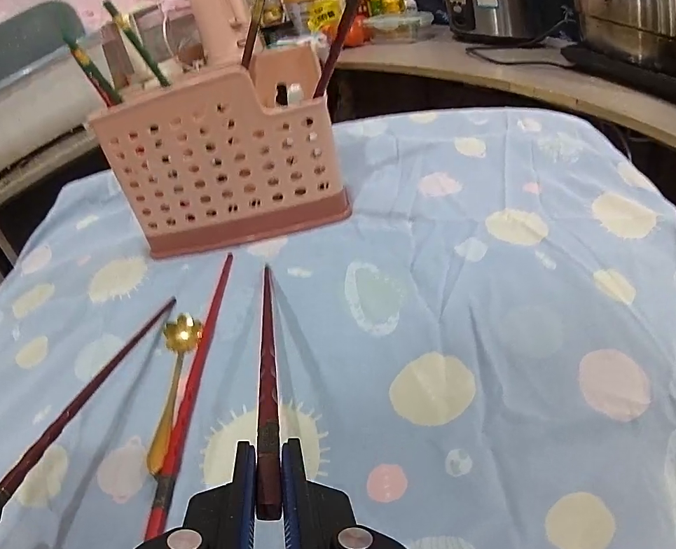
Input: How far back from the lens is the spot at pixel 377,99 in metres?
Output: ~1.016 meters
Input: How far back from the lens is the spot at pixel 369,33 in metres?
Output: ~0.990 meters
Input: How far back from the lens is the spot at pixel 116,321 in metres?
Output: ~0.309 meters
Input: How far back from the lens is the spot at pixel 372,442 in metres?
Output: ~0.201 meters
